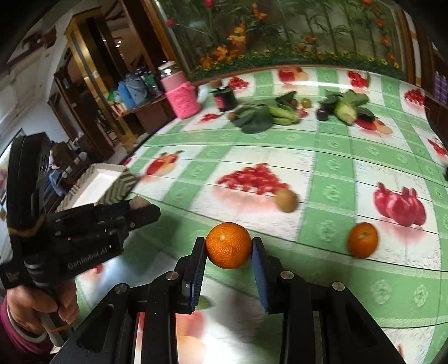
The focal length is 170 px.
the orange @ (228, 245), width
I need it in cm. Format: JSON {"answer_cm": 3.0}
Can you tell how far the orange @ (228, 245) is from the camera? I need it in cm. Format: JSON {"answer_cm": 10.6}
